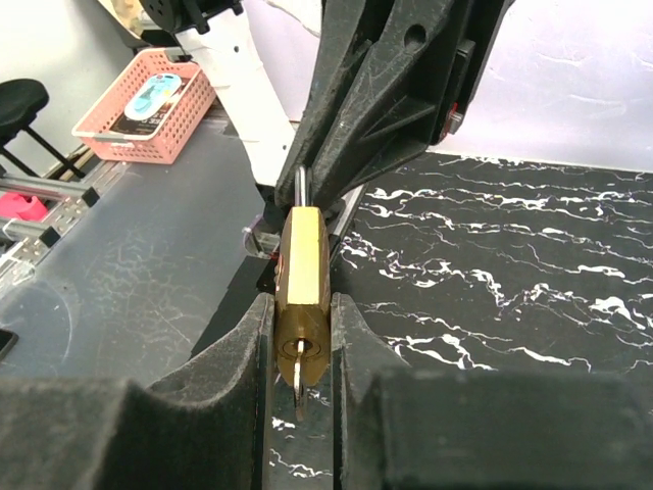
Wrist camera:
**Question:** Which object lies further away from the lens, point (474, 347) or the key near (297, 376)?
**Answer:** point (474, 347)

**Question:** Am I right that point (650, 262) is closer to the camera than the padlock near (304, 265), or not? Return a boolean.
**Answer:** False

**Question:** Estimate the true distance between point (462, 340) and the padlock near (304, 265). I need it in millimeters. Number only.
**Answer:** 444

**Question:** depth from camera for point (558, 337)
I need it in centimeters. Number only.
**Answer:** 50.4

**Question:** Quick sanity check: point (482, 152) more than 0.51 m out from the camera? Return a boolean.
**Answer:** True

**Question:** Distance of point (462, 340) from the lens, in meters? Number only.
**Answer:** 0.523

